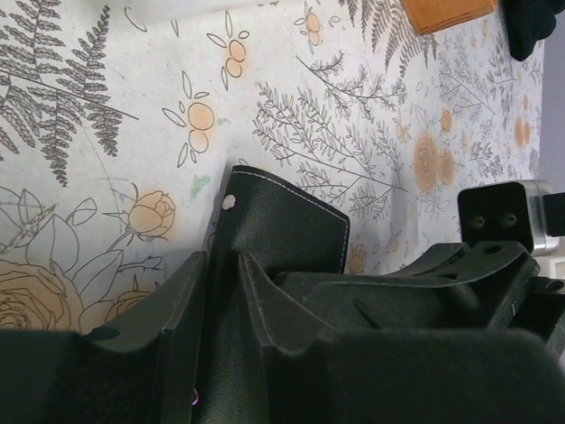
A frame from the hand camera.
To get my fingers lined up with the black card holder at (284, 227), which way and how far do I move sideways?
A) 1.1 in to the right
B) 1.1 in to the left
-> A) 1.1 in to the right
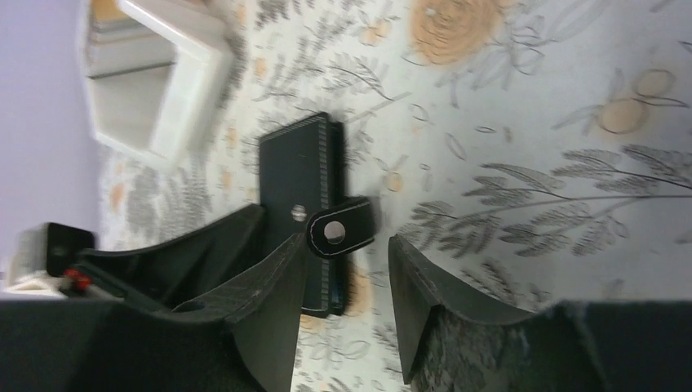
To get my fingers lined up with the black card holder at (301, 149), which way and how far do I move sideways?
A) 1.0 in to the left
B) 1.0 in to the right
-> A) 1.0 in to the left
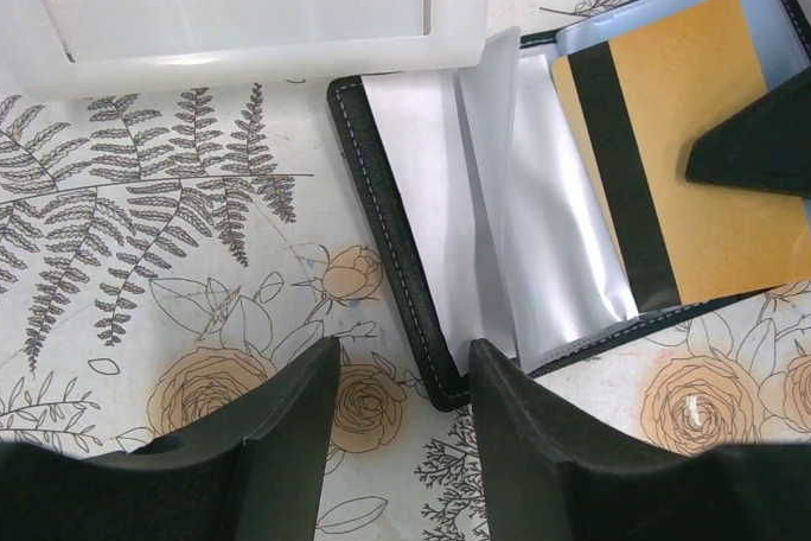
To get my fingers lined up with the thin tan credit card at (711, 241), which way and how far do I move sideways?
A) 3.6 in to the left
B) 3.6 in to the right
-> B) 3.6 in to the right
